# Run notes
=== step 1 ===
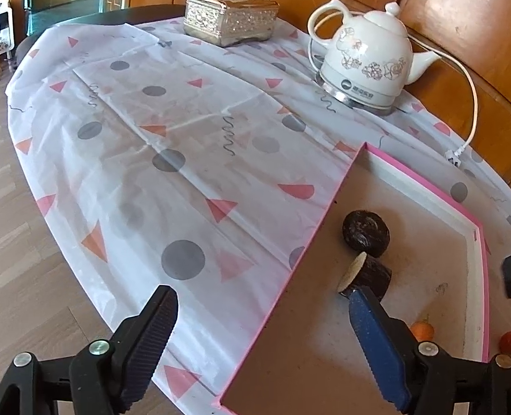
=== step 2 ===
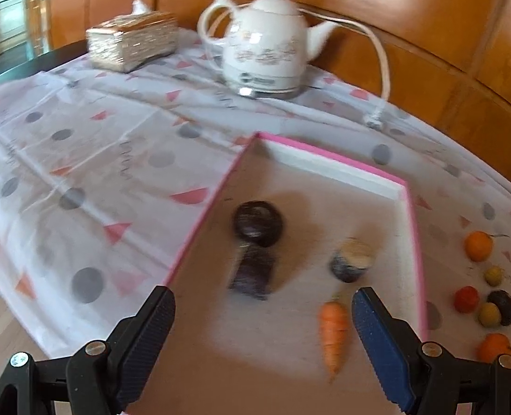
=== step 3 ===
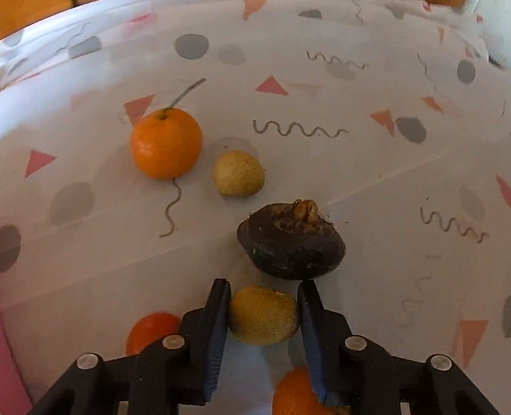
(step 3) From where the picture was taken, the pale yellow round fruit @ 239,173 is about 0.149 m away.
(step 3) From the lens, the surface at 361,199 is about 0.169 m away.
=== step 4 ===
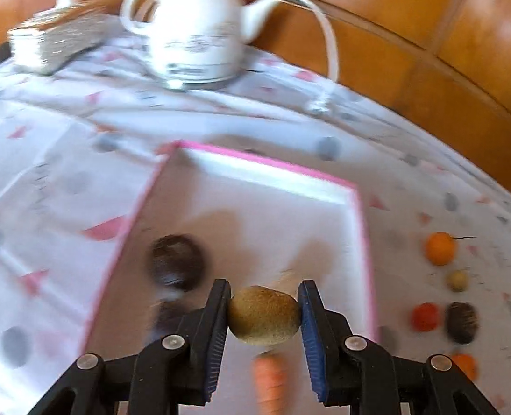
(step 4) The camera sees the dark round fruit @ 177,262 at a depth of 0.196 m.
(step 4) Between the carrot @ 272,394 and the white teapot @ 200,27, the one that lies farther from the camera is the white teapot.
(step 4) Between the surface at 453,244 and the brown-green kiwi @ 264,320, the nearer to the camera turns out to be the brown-green kiwi @ 264,320.
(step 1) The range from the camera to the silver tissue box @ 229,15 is 0.448 m.
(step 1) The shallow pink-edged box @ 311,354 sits 0.172 m from the camera.
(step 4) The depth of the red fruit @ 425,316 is 0.221 m.
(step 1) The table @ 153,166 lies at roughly 0.248 m from the camera.
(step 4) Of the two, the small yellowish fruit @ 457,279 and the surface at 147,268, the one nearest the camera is the surface at 147,268.
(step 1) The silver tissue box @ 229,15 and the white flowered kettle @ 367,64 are 0.268 m apart.
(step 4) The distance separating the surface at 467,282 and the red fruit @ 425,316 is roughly 0.138 m.
